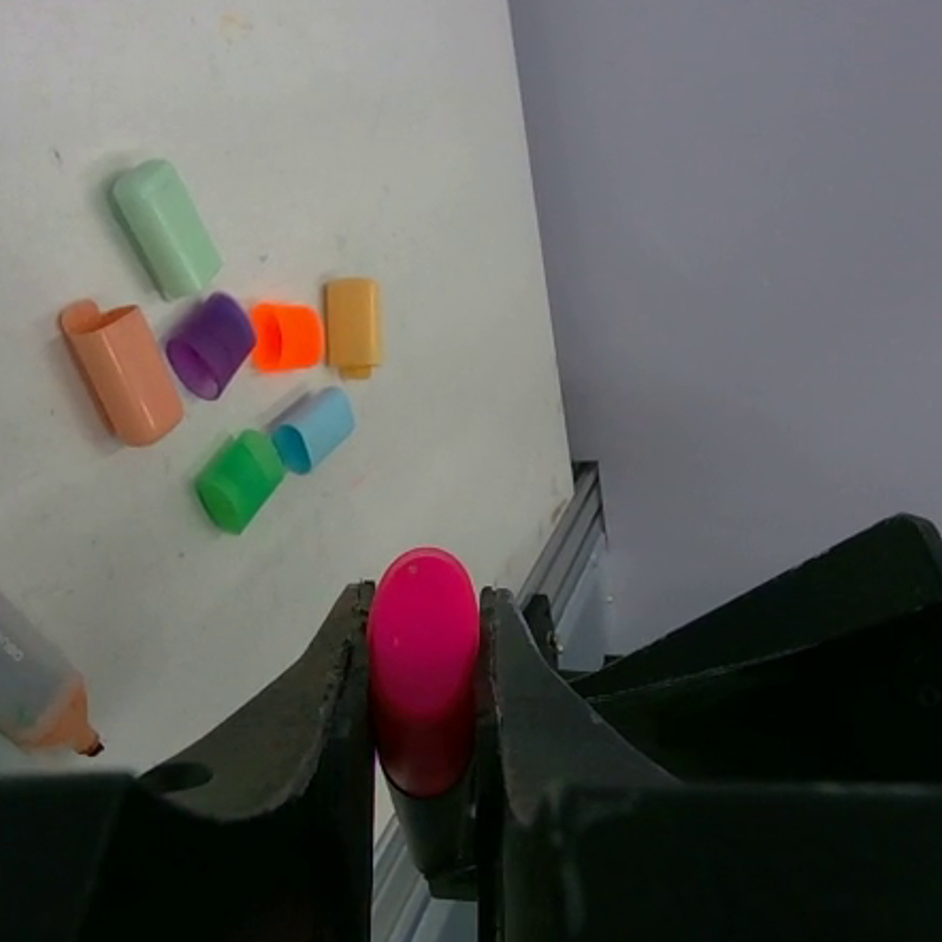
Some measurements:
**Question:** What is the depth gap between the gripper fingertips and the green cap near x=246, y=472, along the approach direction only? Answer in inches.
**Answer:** approx. 4.6 inches

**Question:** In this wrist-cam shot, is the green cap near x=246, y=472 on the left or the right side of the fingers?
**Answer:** left

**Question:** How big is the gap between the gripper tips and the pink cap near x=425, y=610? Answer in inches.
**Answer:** approx. 1.3 inches

